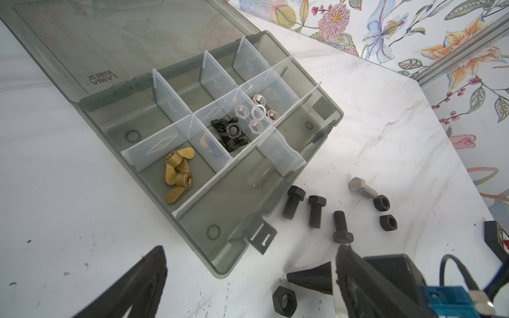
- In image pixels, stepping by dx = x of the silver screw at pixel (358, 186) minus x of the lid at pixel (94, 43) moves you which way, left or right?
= right
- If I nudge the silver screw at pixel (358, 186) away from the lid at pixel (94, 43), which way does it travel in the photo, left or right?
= right
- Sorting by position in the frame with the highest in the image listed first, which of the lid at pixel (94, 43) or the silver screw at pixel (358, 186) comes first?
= the lid
